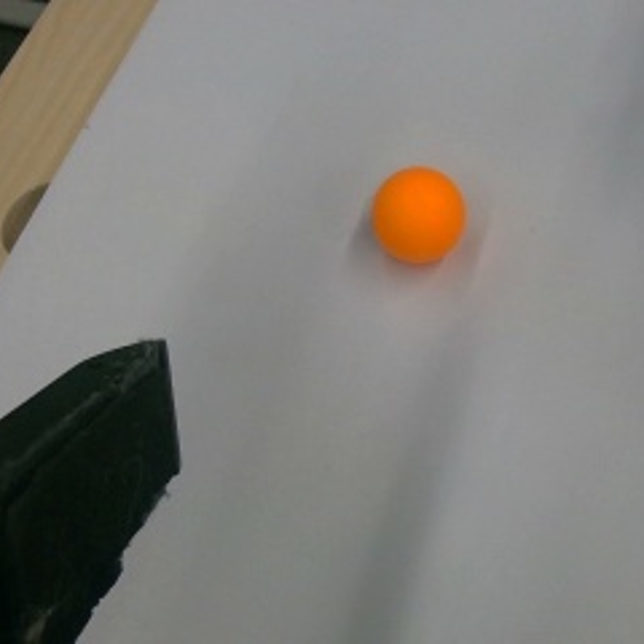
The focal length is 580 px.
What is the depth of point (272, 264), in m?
0.273
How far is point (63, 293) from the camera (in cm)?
28.0
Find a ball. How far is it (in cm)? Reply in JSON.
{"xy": [419, 213], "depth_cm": 23.5}
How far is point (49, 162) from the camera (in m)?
0.334
